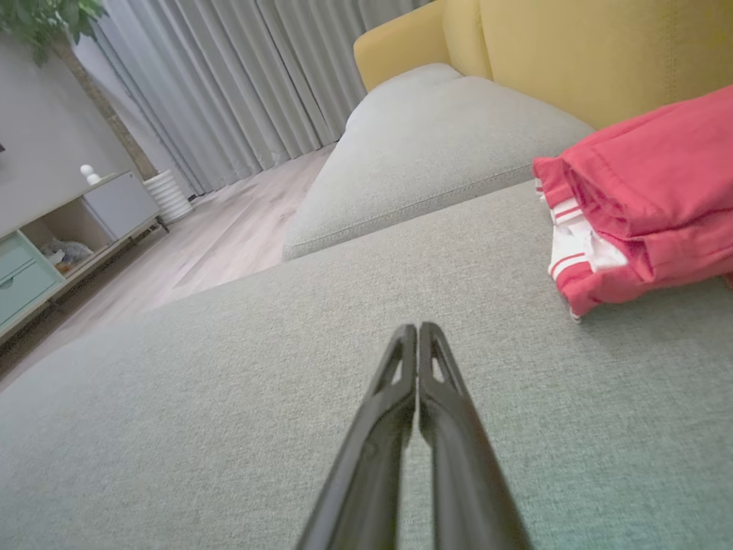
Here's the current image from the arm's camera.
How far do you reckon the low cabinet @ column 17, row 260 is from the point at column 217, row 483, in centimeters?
239.4 centimeters.

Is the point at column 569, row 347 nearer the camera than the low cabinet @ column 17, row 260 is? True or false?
True.

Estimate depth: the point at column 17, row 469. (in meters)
0.298 meters.

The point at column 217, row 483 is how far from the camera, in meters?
0.196 meters.

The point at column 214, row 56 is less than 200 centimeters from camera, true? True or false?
False.

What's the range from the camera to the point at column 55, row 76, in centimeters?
298.2 centimeters.

